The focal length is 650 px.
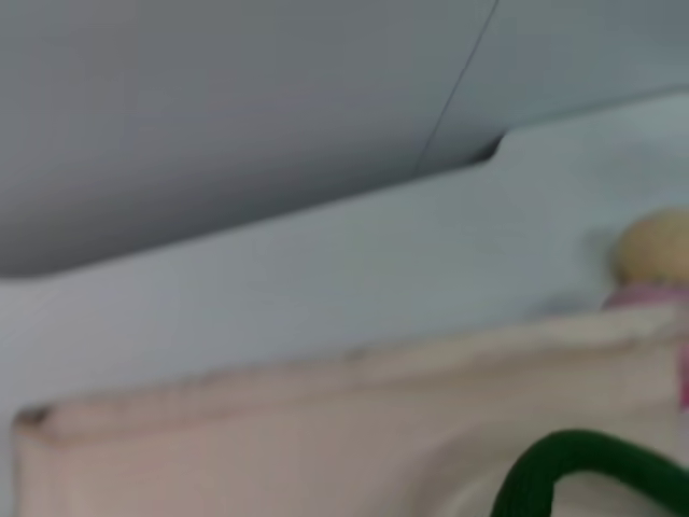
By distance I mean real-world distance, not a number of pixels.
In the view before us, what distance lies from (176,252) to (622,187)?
1.018 feet

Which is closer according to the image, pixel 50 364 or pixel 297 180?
pixel 50 364

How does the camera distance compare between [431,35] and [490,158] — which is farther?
[490,158]

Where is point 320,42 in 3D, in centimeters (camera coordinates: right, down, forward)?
(-0.8, -10.5, 31.6)

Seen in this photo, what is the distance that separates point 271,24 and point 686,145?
0.38 m

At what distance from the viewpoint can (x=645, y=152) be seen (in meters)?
0.49

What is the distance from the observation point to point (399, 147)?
0.42 meters

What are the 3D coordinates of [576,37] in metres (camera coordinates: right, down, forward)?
(0.157, -0.148, 0.436)

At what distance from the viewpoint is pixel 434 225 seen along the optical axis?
38.1cm

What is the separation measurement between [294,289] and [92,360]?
99 mm

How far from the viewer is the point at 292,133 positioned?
35.3 centimetres

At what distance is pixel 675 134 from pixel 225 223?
37.0cm

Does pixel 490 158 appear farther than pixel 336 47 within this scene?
Yes

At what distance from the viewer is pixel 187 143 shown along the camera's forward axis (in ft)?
1.05

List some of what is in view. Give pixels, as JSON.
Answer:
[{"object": "handle", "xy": [581, 458]}]

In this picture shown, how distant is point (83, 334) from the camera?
283mm

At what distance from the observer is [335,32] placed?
0.32 meters

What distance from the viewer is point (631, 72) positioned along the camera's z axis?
0.51 metres
